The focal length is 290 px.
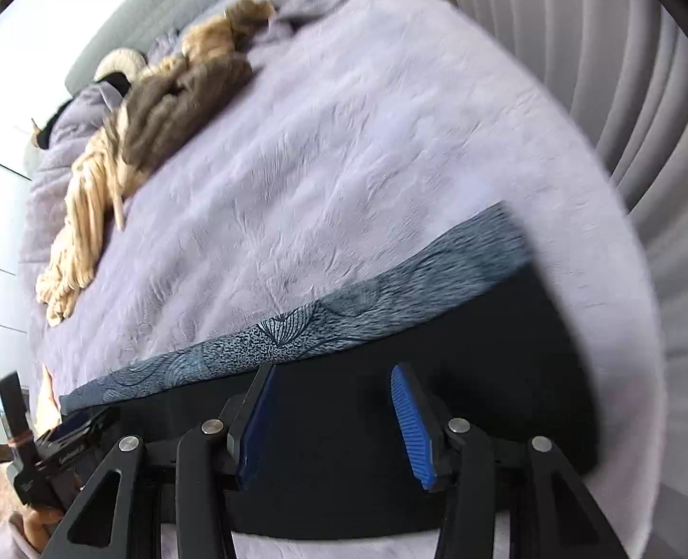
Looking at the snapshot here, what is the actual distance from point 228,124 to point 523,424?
16.18 inches

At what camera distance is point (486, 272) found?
0.141 metres

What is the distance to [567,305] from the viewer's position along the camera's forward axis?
0.120 metres

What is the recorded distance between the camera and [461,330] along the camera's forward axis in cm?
13.9

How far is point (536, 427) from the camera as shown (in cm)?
10.7

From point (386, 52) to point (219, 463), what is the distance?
32.3 centimetres

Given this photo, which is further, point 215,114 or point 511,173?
point 215,114

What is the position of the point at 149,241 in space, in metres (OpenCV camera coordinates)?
(-0.234, -0.049, 0.297)

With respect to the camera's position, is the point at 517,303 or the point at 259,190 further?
the point at 259,190

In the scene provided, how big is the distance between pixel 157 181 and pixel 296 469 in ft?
1.389

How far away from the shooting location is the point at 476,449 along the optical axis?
0.065 m

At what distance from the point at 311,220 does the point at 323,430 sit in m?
0.134

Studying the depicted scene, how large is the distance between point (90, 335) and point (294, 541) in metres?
0.452

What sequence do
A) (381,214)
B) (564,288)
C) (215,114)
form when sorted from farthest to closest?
1. (215,114)
2. (381,214)
3. (564,288)

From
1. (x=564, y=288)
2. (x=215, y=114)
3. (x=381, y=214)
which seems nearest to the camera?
(x=564, y=288)

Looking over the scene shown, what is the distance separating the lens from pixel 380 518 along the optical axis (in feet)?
0.408

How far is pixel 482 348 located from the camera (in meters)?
0.132

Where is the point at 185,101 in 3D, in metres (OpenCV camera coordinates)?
(-0.208, -0.244, 0.299)

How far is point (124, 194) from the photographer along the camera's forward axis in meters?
0.387

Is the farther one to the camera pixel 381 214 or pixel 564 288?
pixel 381 214

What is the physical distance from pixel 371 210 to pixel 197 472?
0.536ft

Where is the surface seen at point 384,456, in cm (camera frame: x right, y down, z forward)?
(2.2, 9.4, 13.6)

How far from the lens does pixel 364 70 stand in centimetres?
22.5
